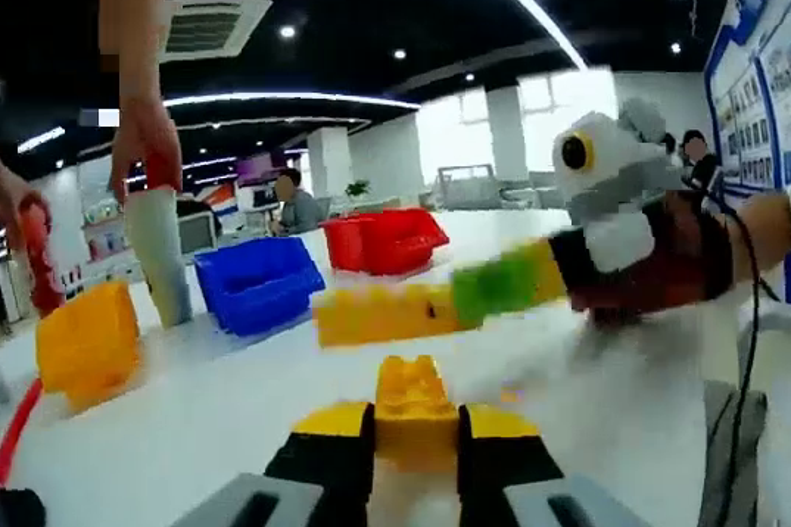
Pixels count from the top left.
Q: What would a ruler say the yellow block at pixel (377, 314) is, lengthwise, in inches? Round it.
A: Approximately 2 inches
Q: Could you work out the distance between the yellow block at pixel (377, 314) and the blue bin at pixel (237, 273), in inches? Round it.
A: Approximately 14 inches
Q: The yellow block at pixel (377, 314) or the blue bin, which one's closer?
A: The yellow block
